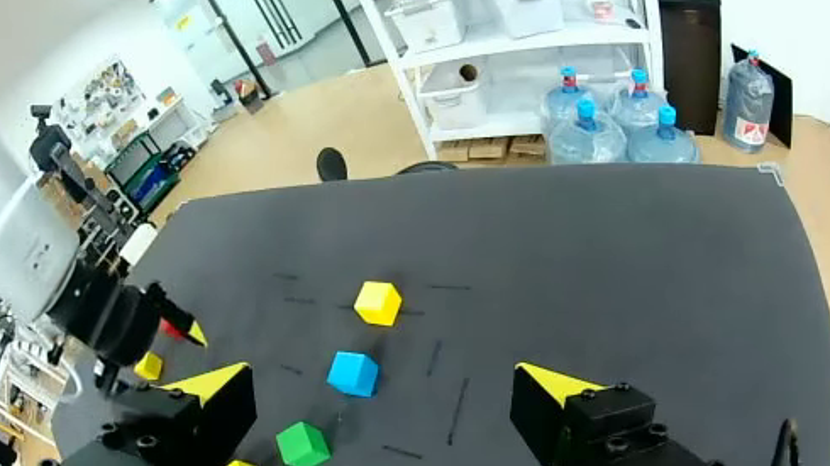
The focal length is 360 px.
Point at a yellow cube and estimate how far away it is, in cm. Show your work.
Location: (378, 302)
Edges: (370, 322), (386, 283)
Apparent span = sqrt((386 - 370)^2 + (322 - 283)^2) = 42 px
Actual span: about 4.1 cm
Distance from the camera = focal length * actual span / apparent span = 360 * 4.1 / 42 = 35.1 cm
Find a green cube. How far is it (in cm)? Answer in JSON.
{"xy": [304, 449], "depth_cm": 24.8}
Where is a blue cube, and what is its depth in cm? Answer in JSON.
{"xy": [353, 375], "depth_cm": 28.2}
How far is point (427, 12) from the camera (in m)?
1.208
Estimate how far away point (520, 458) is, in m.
0.214
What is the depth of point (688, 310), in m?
0.223
